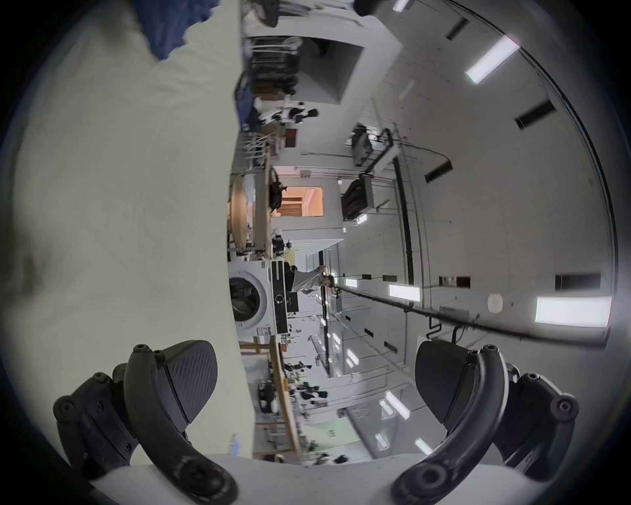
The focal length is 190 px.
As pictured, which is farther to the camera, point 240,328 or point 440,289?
point 440,289

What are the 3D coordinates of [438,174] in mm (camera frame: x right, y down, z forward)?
(3635, -2325, 4441)

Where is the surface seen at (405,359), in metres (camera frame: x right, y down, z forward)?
(3.589, 4.262, 6.144)

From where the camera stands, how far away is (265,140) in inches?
158.33

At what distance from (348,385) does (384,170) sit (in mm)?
7795

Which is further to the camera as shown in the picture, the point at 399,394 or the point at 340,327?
the point at 340,327

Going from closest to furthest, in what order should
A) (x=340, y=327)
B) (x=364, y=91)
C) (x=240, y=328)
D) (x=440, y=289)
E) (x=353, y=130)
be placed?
(x=240, y=328), (x=364, y=91), (x=440, y=289), (x=353, y=130), (x=340, y=327)

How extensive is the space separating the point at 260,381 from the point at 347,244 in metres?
7.959

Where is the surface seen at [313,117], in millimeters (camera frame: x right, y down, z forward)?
(-49, -3861, 4461)

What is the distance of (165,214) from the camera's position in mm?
315

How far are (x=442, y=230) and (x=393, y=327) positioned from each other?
4616mm

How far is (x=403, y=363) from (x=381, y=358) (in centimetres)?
99.9

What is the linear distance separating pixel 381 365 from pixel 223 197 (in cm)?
833.5

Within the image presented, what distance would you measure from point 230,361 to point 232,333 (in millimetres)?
146

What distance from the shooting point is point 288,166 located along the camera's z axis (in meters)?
5.731

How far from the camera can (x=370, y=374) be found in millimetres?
5889

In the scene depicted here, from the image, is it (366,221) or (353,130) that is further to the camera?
(366,221)

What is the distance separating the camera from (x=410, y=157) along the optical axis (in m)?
5.443

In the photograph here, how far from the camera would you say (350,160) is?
20.169 feet

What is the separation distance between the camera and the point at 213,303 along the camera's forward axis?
1.993 ft

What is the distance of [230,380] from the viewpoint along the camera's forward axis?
23.75 inches

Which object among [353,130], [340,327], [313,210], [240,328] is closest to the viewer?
[240,328]

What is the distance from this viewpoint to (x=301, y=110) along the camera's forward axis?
2.998m
